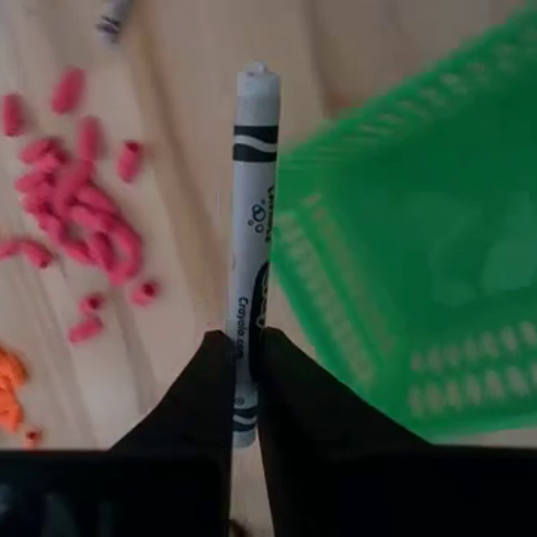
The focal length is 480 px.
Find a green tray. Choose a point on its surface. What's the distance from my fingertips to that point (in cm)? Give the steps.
Where the fingertips would meet: pixel (243, 356), depth ≈ 11.0 cm
Green tray: pixel (472, 252), depth ≈ 19.3 cm
Ahead = object depth − fingertip depth = 19.3 − 11.0 = 8.3 cm
Right of the fingertips ≈ 10.0 cm
Down from the fingertips ≈ -2.7 cm
Total distance = √(ahead² + right² + down²) = √(8.3² + 10.0² + (-2.7)²) = 13.3 cm
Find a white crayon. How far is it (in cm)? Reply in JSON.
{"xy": [260, 84], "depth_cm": 8.2}
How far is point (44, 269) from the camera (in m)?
0.319
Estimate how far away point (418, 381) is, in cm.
19.5
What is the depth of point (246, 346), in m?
0.095
